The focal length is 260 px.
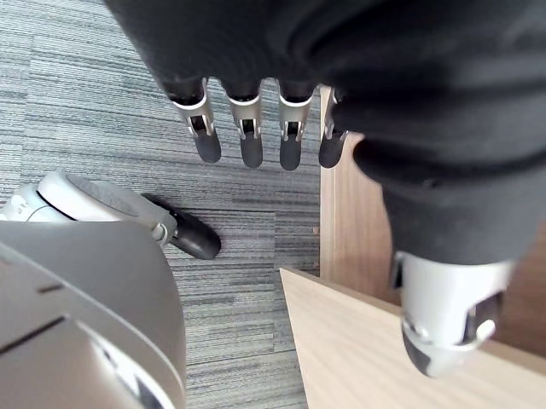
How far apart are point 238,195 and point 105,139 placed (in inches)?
10.80

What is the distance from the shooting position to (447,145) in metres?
0.048

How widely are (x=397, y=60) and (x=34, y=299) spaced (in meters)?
0.103

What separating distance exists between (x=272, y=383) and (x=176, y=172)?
1.657ft

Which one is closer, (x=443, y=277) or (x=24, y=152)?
(x=443, y=277)

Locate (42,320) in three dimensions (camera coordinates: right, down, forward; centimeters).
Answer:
(-6.1, 2.8, 6.6)

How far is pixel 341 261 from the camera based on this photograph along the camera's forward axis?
0.584 m

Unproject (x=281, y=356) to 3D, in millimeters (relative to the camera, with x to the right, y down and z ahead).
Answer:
(1, 326, 586)

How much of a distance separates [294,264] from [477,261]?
22.07 inches

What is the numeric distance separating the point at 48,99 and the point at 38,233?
0.556 m

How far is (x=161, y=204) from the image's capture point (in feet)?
1.717

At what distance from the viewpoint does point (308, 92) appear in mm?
116

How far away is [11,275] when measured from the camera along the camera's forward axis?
73 millimetres

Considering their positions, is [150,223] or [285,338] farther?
[285,338]

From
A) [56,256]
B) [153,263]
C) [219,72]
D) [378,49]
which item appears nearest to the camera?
[378,49]

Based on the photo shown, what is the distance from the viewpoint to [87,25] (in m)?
0.503

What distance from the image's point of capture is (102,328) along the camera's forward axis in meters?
0.078

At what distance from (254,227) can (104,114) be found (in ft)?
1.210

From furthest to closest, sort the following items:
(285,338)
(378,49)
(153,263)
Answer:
(285,338) > (153,263) > (378,49)

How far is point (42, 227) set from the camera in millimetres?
98

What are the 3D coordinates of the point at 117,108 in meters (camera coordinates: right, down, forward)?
(-0.320, -0.203, 0.509)

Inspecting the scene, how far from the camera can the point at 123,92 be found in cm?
51.4
